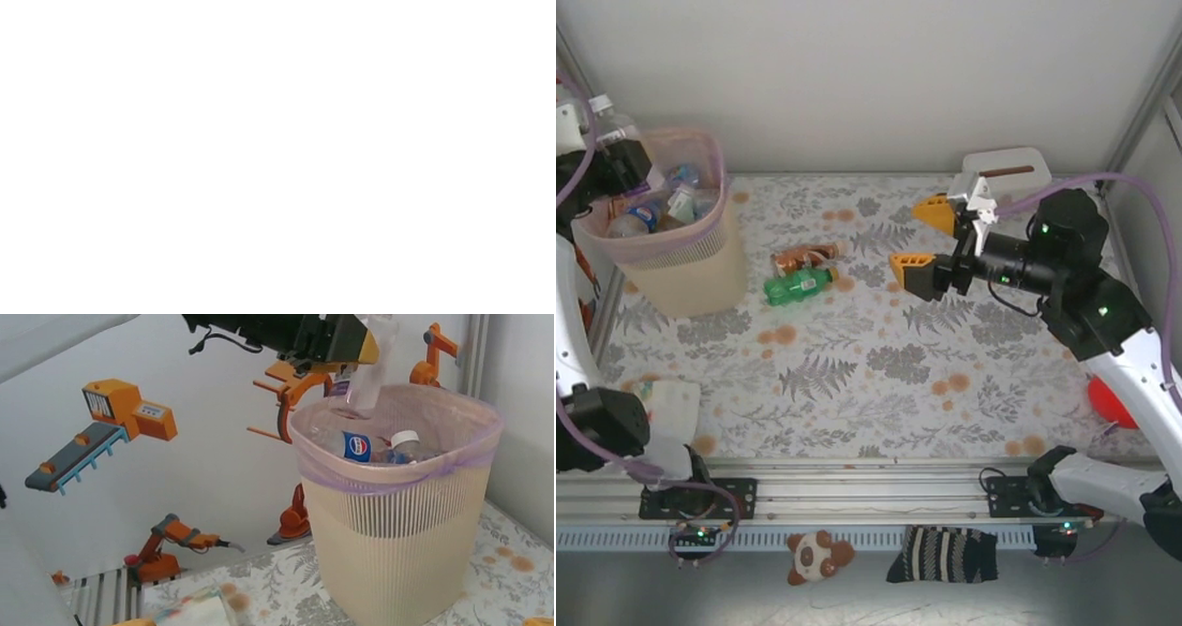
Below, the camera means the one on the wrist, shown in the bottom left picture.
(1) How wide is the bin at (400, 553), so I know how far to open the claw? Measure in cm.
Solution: about 23.6 centimeters
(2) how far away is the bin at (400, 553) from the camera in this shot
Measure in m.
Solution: about 0.533 meters
